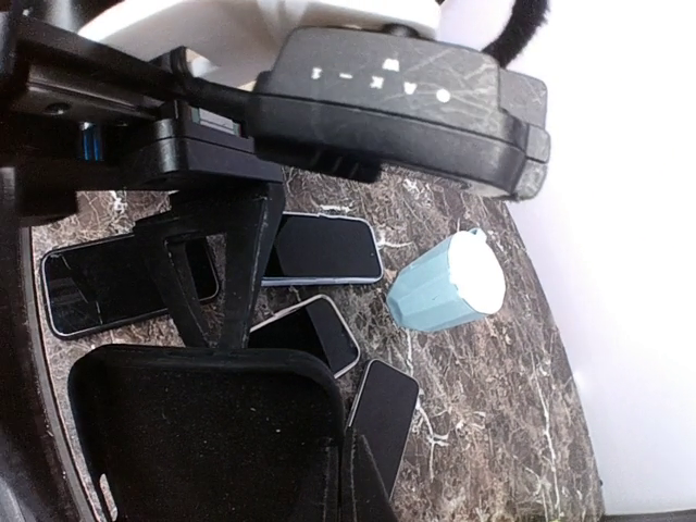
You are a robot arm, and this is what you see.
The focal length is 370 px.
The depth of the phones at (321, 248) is 377 mm.
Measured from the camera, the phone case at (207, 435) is 82 mm away.
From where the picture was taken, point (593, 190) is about 532 mm away.
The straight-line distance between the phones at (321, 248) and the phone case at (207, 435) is 301 mm.
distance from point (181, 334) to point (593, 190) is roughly 655 mm
